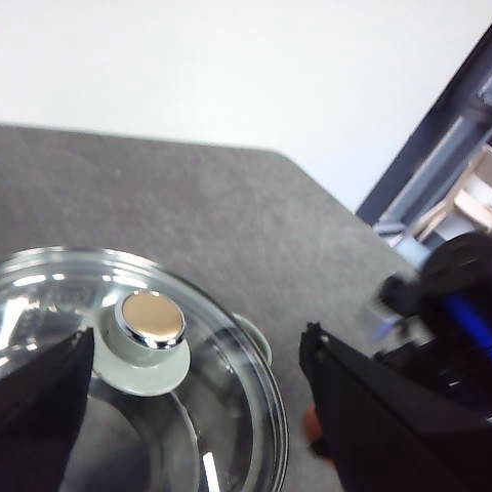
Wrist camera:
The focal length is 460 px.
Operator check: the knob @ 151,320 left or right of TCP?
Looks like left.

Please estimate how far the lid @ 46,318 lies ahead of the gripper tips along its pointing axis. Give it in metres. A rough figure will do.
About 0.20 m, forward only.

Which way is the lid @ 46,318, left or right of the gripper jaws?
Left, I think.

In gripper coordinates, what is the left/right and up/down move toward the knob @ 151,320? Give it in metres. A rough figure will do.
It's 0.03 m to the left and 0.07 m down in the gripper's frame.

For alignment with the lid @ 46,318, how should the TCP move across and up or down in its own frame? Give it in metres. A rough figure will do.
Aligning the claw with the lid @ 46,318 in the gripper's frame takes 0.12 m to the left and 0.11 m down.

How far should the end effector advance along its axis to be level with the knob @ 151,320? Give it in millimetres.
127 mm more.

